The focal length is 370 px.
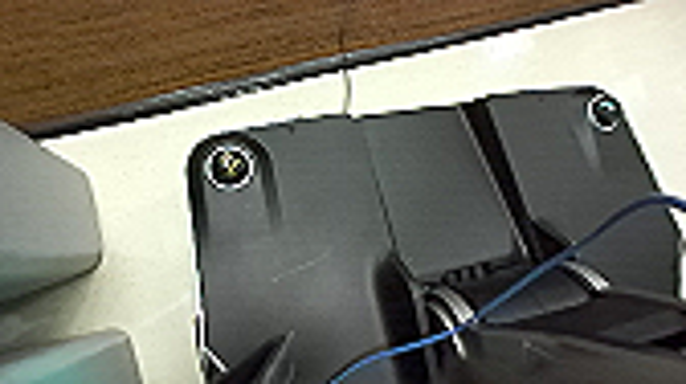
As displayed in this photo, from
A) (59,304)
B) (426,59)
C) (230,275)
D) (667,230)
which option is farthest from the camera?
(426,59)

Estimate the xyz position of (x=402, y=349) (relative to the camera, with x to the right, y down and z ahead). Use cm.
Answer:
(5.6, 14.8, 35.0)

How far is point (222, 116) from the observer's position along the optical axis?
2.354 ft

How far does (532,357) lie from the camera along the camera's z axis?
0.268m

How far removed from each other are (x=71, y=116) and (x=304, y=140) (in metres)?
0.487

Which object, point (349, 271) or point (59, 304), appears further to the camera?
point (59, 304)

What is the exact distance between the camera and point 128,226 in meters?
0.648

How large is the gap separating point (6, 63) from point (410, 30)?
2.591 feet

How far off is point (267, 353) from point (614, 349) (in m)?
0.230

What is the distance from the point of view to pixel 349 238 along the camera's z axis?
17.32 inches

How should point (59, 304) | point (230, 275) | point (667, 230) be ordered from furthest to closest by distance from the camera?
1. point (59, 304)
2. point (667, 230)
3. point (230, 275)

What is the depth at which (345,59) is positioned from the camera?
0.798 metres

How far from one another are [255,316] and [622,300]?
348 mm

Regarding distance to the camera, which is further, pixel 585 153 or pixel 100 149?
pixel 100 149

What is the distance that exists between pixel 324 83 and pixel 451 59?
1.015 feet

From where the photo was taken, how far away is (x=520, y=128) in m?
0.535

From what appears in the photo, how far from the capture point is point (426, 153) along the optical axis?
53.1cm

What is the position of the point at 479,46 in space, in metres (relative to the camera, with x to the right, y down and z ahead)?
(0.325, -0.346, 0.880)

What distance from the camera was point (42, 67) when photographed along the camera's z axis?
0.673 metres

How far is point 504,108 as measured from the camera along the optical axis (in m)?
0.540

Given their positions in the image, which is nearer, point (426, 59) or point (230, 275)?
point (230, 275)

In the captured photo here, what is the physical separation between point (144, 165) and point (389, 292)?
1.672 feet

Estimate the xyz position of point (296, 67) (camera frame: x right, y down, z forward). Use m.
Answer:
(-0.097, -0.259, 0.769)
